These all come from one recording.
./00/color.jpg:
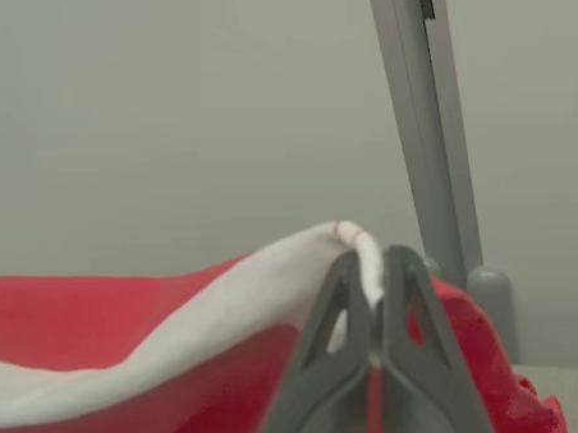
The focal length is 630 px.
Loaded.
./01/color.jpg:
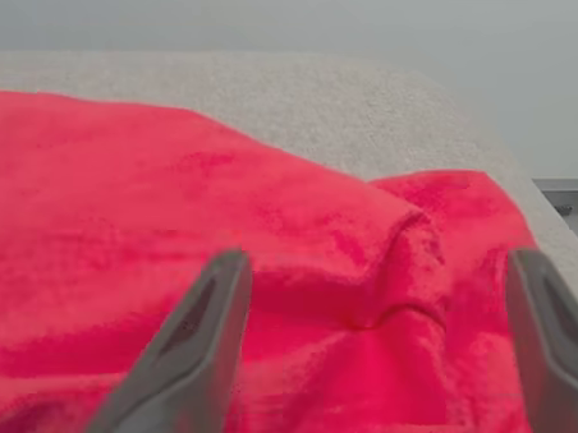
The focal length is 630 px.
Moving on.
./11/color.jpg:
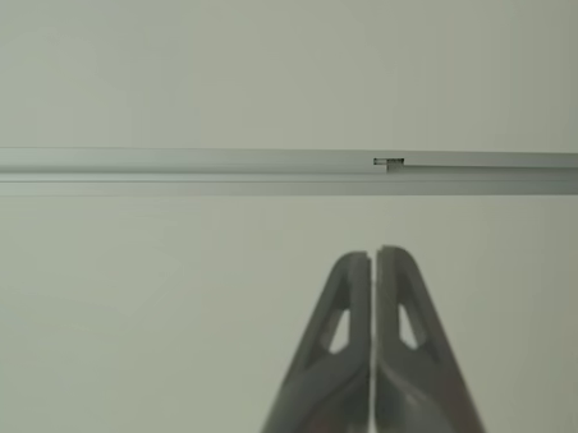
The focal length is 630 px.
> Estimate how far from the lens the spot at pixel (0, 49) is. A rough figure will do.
72 cm
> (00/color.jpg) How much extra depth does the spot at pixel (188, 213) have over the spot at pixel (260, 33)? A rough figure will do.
15 cm
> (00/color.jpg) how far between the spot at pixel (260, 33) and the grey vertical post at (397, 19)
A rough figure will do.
12 cm
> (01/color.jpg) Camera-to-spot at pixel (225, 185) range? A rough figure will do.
17 cm
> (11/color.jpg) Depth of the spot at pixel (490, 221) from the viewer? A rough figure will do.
75 cm
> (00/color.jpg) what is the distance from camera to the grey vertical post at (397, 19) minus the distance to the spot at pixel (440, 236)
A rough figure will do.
-9 cm
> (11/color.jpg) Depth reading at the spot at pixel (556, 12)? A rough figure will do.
63 cm
